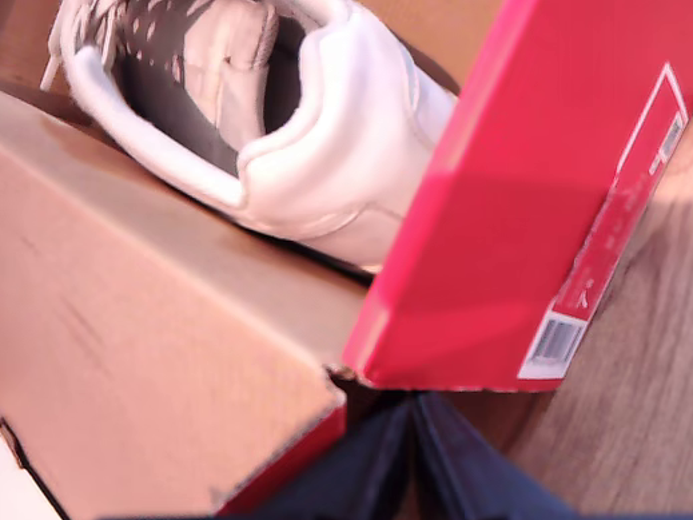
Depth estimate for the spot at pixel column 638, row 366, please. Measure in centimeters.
17.4 centimeters.
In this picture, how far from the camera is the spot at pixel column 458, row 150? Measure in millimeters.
About 91 millimeters.
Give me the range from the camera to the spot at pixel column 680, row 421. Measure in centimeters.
16.5 centimeters, roughly.
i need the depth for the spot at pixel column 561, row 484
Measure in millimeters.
It's about 182 millimeters away.
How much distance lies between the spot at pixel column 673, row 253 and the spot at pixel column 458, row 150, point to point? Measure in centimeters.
About 11.7 centimeters apart.
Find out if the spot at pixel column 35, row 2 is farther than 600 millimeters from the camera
No
